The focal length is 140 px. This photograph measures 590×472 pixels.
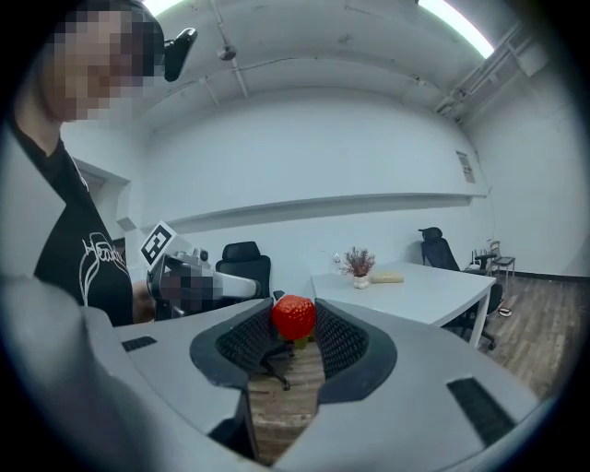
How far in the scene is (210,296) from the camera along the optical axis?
0.493ft

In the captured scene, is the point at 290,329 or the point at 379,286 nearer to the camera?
the point at 290,329

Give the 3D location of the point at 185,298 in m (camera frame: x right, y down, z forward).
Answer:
(-0.152, 0.089, 0.155)

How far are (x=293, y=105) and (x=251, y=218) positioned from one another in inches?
56.69

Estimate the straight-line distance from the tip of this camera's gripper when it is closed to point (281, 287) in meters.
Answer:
1.334

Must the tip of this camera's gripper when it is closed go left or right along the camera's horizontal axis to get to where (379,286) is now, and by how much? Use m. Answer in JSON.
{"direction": "right", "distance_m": 0.566}

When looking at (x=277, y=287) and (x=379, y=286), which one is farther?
(x=277, y=287)

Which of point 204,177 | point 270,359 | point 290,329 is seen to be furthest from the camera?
point 204,177

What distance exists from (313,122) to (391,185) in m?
1.086

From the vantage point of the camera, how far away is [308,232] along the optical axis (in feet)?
4.504

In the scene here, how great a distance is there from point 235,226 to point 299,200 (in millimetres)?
709

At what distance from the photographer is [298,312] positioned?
0.312ft

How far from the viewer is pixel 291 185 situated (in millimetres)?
1257

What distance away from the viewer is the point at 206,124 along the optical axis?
4.356ft

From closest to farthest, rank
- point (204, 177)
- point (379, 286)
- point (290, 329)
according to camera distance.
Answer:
point (290, 329) < point (379, 286) < point (204, 177)

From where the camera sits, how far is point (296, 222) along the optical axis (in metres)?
1.380

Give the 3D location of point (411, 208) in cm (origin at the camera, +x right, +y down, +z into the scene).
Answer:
(139.7, -30.6, 137.5)

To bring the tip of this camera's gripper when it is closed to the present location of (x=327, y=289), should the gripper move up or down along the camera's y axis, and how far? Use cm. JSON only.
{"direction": "down", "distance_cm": 33.4}

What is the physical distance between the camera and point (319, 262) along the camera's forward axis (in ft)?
4.448

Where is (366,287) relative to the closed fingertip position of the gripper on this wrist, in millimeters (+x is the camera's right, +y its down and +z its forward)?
(482, 300, 731)

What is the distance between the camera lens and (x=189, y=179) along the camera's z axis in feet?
4.244

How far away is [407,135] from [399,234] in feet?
4.263

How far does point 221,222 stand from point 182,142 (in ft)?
4.216

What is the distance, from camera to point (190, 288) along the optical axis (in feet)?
0.498

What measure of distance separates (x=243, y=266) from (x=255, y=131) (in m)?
1.443

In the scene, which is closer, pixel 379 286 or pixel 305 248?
pixel 379 286

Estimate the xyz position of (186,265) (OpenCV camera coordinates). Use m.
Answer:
(-0.144, 0.042, 0.155)
